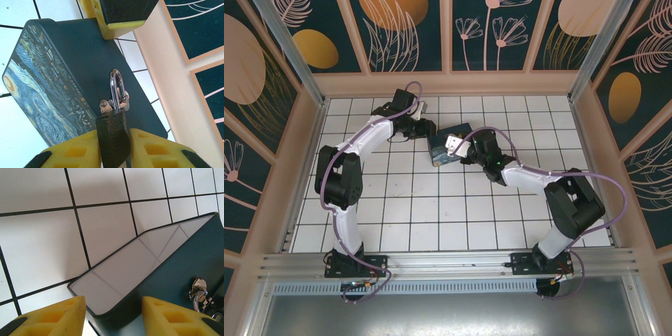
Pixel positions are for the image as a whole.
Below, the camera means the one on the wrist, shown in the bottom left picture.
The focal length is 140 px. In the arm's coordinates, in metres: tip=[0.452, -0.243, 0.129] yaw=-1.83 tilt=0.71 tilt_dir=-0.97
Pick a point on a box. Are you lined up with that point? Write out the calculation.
Box: pixel (182, 262)
Where the gripper would land if lowered vertically: (113, 303)
Offset right in the image ≈ 0.058 m
Offset up in the image ≈ 0.027 m
Image right, in the arm's axes = (cos(yaw), sin(yaw)) = (cos(-1.83), sin(-1.83)) = (-0.256, -0.967)
Image up, in the arm's axes = (-sin(yaw), cos(yaw)) = (0.967, -0.256)
Move = offset right × image right + offset up × image up = 0.058 × (-0.256, -0.967) + 0.027 × (0.967, -0.256) = (0.011, -0.063) m
New position = tip + move = (0.452, -0.243) + (0.011, -0.063) = (0.463, -0.306) m
Distance to move = √(0.011² + (-0.063)²) = 0.064 m
Lined up (within 0.02 m)? 0.064 ≥ 0.02, so no
